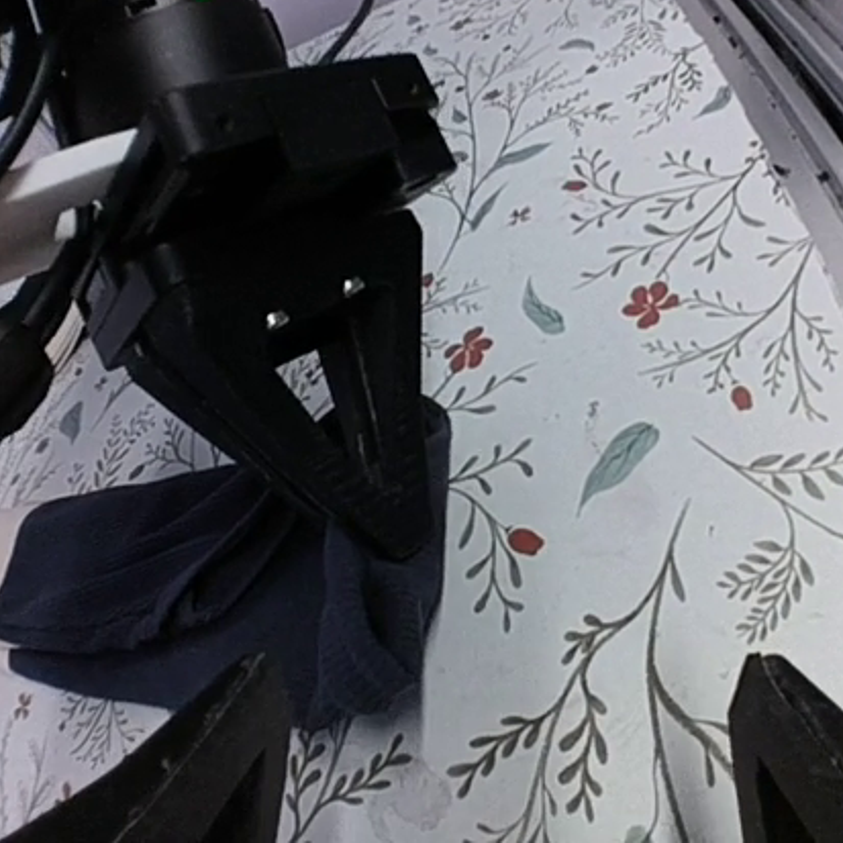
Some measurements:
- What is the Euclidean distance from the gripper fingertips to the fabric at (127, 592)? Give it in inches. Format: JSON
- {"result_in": 6.9}
